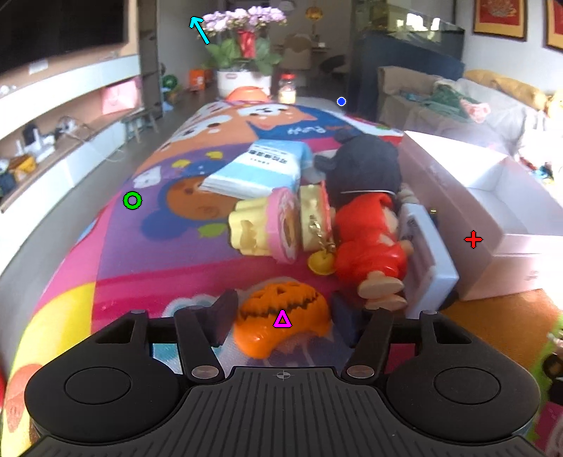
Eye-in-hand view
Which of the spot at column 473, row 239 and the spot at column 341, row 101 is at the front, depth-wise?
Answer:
the spot at column 473, row 239
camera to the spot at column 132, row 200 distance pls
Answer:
9.6 inches
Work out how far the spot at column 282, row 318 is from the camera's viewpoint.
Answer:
5.1 inches
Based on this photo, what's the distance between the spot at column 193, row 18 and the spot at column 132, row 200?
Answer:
171.6 inches
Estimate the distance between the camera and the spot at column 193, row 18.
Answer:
113.4 inches
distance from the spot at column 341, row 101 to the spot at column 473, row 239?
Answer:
119.9 inches
